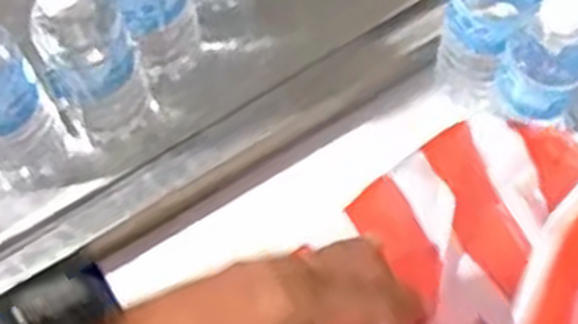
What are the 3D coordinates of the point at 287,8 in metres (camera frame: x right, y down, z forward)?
(-0.001, -0.126, 0.874)

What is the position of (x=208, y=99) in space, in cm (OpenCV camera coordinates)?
(-6.2, -4.8, 82.2)

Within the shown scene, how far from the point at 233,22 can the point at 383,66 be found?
125 millimetres

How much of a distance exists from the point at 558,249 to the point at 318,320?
136 mm

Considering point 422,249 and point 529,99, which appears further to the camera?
point 529,99

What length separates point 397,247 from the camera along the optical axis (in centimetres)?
57.2

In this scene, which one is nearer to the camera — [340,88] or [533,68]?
[533,68]

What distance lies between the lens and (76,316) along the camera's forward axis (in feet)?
1.49

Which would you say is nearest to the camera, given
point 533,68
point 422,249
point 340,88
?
point 422,249

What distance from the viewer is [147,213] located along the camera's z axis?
0.79m

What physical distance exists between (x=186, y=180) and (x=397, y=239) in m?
0.25

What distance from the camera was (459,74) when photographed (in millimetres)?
814

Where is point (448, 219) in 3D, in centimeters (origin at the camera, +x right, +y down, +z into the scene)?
(8.5, 3.1, 57.2)

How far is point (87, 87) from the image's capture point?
69.5cm

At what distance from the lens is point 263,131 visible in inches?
31.70

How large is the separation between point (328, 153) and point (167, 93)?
5.25 inches

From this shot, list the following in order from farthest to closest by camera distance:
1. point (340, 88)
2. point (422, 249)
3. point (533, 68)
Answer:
point (340, 88) → point (533, 68) → point (422, 249)

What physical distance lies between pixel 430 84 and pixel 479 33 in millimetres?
121

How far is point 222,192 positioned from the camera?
830 millimetres

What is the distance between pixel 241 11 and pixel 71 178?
191mm

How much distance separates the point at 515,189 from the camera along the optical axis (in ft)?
1.94

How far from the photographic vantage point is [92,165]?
81.0 centimetres
